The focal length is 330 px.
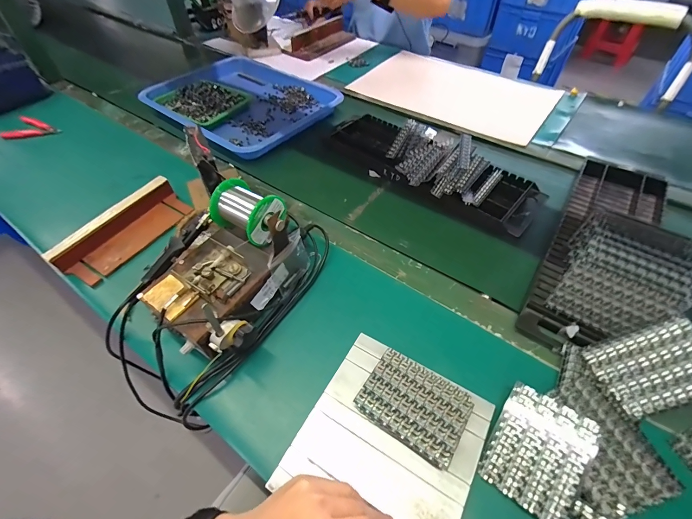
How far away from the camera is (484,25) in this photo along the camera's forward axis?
2075 mm

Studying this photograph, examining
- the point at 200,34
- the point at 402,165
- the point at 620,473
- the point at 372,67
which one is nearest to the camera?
the point at 620,473

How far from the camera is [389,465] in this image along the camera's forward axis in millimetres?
349

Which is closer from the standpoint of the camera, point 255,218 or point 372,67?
point 255,218

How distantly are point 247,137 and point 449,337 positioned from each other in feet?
2.051

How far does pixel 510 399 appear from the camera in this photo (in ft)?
1.222

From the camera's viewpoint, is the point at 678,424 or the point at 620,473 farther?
the point at 678,424

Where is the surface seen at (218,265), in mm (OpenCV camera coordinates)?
(-165, 8, 425)

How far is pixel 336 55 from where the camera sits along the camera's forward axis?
105.2 centimetres

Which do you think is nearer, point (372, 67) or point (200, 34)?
point (372, 67)

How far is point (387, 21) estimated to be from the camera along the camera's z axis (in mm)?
1113

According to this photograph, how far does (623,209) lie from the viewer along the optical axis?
595 mm

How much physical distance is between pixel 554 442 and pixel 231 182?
0.485 m

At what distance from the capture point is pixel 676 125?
2.483 ft

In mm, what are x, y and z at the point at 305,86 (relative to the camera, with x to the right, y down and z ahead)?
(-109, -471, 895)

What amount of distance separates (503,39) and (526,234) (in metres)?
2.132

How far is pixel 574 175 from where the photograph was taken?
0.655 metres

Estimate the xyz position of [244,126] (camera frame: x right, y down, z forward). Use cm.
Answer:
(-24.4, -32.0, 79.0)

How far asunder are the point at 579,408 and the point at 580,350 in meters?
0.076

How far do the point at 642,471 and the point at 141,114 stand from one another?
45.46 inches

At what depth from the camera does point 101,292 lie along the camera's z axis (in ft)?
1.690

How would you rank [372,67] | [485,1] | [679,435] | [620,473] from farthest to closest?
[485,1], [372,67], [679,435], [620,473]

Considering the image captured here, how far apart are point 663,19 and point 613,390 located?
1.333 meters
